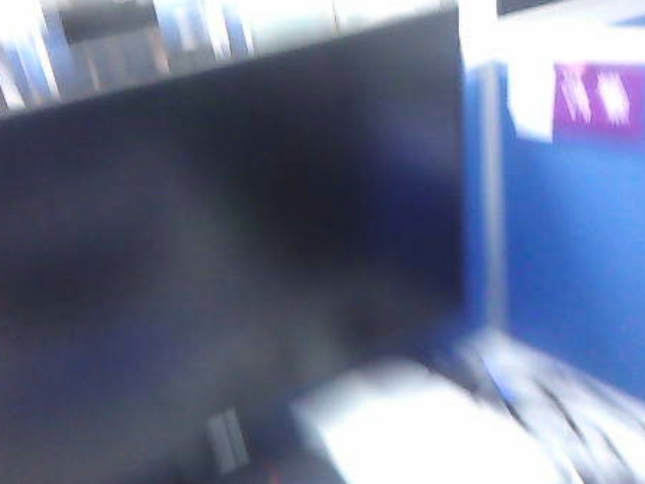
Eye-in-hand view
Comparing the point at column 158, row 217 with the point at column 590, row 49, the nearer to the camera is the point at column 158, row 217.
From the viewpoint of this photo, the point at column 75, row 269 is 48 cm away.
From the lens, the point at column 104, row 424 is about 53 cm away.
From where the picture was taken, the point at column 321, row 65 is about 56 cm away.
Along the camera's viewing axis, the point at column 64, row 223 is 46 cm out.
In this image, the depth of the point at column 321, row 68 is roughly 56 cm.
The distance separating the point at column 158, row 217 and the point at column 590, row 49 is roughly 50 cm.
